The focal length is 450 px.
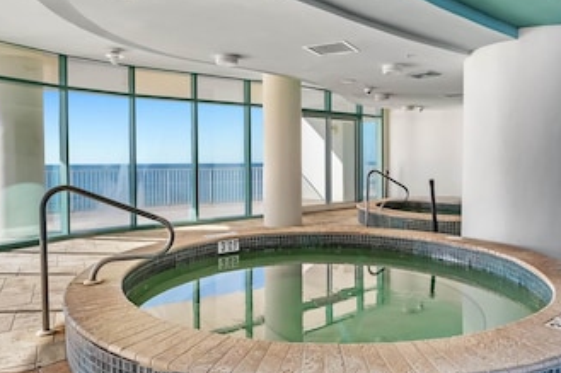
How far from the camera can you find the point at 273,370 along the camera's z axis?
2.04 metres

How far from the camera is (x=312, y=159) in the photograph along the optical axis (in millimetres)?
11370

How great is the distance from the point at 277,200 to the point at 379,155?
534 cm

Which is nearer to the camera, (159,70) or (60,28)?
(60,28)

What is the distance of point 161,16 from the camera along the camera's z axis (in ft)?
11.8

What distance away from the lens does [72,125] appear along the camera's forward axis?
6.80m

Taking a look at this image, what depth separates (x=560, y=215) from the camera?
4.36 m

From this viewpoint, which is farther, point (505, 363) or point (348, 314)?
point (348, 314)

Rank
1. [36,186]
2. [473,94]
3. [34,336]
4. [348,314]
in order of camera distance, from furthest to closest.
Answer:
[36,186]
[473,94]
[348,314]
[34,336]

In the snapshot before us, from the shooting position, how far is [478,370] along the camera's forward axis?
201 cm

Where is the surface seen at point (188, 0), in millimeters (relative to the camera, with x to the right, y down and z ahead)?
(-687, -1399, 3199)

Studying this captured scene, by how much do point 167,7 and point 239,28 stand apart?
2.33 ft

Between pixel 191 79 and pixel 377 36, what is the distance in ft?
16.0

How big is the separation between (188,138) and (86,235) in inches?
92.7

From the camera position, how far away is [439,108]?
10219 millimetres

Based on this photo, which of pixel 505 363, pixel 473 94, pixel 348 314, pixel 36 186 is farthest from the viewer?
pixel 36 186

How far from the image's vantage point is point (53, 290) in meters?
4.37

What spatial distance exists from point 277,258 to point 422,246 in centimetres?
166

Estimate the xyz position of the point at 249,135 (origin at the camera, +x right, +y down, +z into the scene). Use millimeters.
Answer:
(-602, -1058, 8801)

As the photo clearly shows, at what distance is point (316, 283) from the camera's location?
475cm

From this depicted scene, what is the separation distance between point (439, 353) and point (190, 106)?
6784 millimetres

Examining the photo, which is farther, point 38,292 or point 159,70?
point 159,70

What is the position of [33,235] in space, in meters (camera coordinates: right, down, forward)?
(-3.58, 0.67, 6.66)
